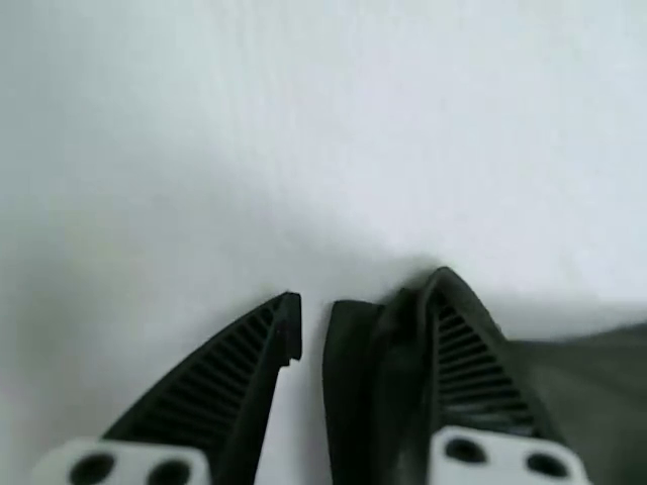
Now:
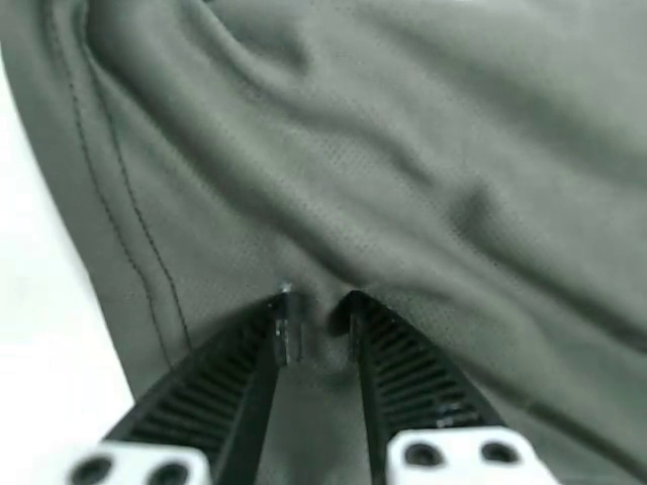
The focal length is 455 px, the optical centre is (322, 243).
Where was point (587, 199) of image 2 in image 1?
out of view
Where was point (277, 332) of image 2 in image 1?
on the gripper
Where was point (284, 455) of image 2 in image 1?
out of view
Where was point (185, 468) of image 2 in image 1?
on the gripper
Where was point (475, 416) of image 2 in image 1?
on the gripper
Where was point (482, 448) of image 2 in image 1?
on the gripper
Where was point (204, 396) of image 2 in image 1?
on the gripper
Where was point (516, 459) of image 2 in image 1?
on the gripper
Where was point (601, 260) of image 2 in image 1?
out of view
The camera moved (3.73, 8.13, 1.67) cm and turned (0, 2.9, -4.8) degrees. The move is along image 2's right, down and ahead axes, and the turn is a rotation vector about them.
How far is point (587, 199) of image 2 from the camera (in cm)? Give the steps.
Same point in image 1: out of view, so can't triangulate
Depth ≈ 12.4 cm
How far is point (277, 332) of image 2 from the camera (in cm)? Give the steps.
Same point in image 1: it moves with the camera, so can't triangulate
Depth ≈ 11.3 cm
